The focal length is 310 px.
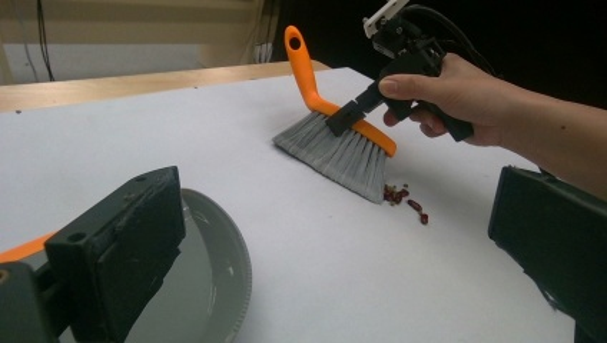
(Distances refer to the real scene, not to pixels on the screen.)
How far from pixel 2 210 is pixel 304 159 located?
26.0 centimetres

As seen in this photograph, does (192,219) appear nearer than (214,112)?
Yes

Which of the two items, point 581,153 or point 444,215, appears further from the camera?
point 444,215

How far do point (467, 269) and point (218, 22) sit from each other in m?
1.684

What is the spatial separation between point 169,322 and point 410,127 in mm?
464

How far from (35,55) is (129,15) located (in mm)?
391

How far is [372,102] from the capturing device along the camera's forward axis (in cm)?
32.8

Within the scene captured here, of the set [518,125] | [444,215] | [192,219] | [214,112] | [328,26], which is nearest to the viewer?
[192,219]

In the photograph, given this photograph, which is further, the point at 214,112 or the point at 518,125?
the point at 214,112

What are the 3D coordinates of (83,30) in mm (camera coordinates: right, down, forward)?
(-898, -577, 1259)

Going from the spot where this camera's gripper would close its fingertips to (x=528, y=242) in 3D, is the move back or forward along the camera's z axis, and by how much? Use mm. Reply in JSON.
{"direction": "back", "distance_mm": 34}

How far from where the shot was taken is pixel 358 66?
1.144m

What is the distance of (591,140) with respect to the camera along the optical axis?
0.254 meters

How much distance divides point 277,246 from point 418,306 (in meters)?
0.120

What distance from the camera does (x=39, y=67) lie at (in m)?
1.236

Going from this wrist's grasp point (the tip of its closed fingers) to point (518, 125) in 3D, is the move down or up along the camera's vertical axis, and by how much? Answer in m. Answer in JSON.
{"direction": "up", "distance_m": 0.044}

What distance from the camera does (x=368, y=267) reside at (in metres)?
0.259

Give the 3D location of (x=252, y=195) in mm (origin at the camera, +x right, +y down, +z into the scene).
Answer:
(-48, 22, 297)

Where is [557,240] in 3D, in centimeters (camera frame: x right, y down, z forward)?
(5.8, 1.6, 7.0)

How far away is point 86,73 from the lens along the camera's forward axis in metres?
1.358

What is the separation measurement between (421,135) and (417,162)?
102mm

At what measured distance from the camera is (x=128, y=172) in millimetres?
280

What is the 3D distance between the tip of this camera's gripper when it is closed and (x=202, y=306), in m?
0.141

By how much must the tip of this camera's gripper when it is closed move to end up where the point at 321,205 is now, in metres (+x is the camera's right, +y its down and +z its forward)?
(0.008, 0.031, 0.198)

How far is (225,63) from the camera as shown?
178.2cm

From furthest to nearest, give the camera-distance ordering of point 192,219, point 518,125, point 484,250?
point 484,250, point 518,125, point 192,219

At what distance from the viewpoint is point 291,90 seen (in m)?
0.532
